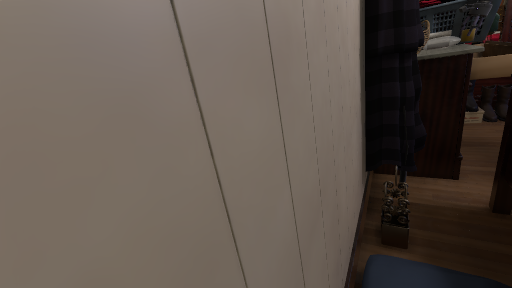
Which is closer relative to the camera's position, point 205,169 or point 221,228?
point 205,169

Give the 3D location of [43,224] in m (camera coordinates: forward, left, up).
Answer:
(0.104, 0.096, -0.036)

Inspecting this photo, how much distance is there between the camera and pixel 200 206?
18.9cm

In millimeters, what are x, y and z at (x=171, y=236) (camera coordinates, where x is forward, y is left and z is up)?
(165, 60, -66)

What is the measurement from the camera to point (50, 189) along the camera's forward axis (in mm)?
106

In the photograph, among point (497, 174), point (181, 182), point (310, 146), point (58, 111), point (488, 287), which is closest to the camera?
point (58, 111)

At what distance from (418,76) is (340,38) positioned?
70.2cm

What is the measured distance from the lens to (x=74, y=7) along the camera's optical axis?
0.112m

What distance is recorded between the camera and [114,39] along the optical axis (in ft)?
0.421

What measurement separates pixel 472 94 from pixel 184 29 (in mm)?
3022

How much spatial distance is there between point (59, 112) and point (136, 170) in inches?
1.94

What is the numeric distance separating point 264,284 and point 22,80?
0.301 meters

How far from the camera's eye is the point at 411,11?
965 mm

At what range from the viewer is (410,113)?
3.521 feet

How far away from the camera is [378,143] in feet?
3.601

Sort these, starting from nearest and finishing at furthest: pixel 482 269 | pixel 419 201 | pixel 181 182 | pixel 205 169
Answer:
1. pixel 181 182
2. pixel 205 169
3. pixel 482 269
4. pixel 419 201

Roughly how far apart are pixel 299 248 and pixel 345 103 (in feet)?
1.676

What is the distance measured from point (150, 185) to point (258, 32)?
0.204m

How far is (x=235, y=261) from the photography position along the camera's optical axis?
23.4cm

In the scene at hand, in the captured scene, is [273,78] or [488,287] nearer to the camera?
[273,78]

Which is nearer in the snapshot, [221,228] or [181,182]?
[181,182]

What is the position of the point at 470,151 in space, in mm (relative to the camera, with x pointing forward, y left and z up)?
(1729, -1611, -56)

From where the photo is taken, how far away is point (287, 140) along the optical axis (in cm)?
34.2
